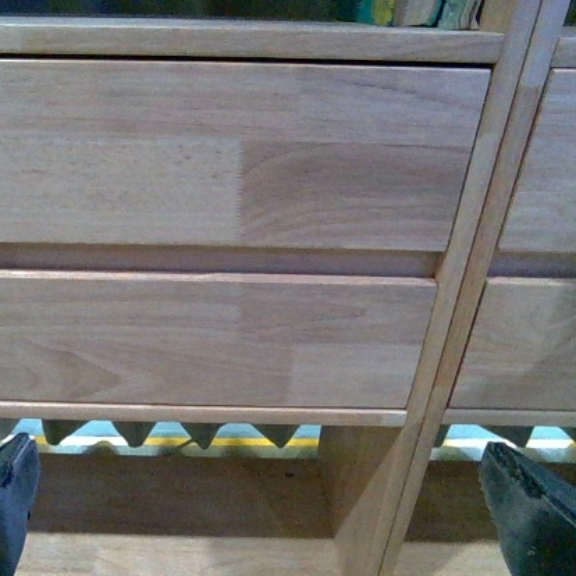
The gripper's remaining advance to be level with the higher shelf board seen at (39, 35) is 13 inches.
The arm's lateral step to align the jaws with the higher shelf board seen at (39, 35) is 5 inches to the left.
